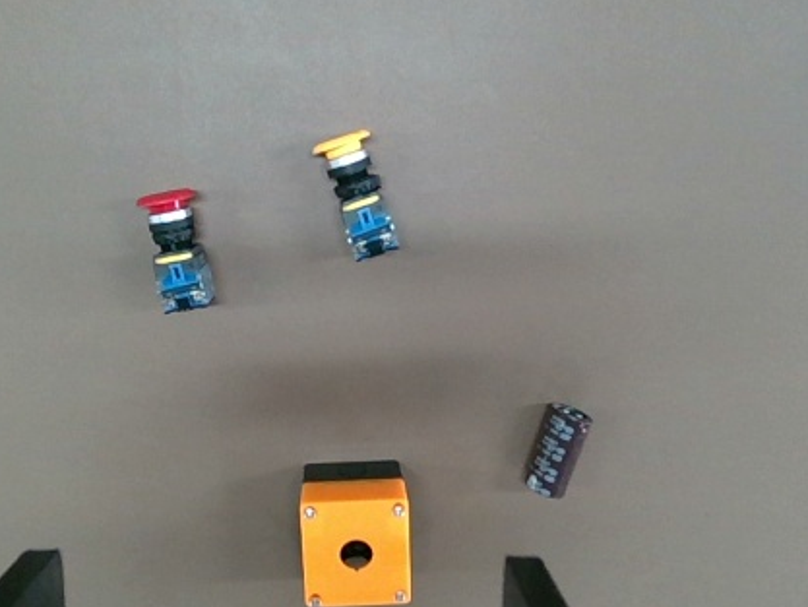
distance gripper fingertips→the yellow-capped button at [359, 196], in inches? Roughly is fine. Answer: 13 inches
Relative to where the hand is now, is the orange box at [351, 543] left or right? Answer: Right
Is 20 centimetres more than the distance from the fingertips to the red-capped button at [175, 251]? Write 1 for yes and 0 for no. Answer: 0
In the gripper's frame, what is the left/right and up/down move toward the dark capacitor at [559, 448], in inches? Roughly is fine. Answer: 7 inches right, then 3 inches down
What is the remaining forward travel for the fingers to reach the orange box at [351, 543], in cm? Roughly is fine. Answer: 34 centimetres
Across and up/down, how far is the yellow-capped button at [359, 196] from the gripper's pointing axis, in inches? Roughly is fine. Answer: 1 inch right; 4 inches up
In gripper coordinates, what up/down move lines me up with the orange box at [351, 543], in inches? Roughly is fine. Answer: 6 inches down
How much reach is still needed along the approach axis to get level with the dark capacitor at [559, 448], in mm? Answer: 352 millimetres
